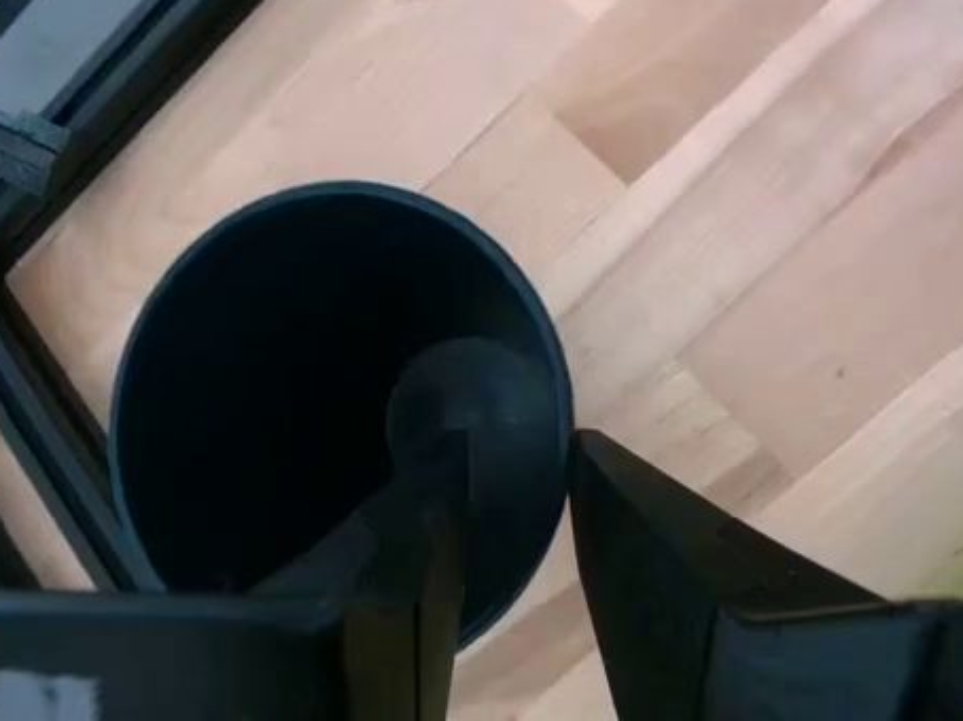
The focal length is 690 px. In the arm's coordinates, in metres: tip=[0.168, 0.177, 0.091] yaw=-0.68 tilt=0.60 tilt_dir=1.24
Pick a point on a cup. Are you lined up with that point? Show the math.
Cup: pixel (323, 384)
Where the gripper would land if lowered vertically: (561, 478)
Offset right in the picture ≈ -0.048 m
Offset up in the picture ≈ 0.020 m
Picture right, in the arm's axes = (cos(yaw), sin(yaw)) = (cos(-0.68), sin(-0.68)) = (0.778, -0.629)
Picture up, in the arm's axes = (-sin(yaw), cos(yaw)) = (0.629, 0.778)
Move = offset right · picture right + offset up · picture up = -0.048 · (0.778, -0.629) + 0.020 · (0.629, 0.778) = (-0.025, 0.046) m
New position = tip + move = (0.168, 0.177) + (-0.025, 0.046) = (0.143, 0.223) m
Length of the move = √((-0.025)² + 0.046²) = 0.052 m
Lined up (within 0.02 m)? 0.052 ≥ 0.02, so no
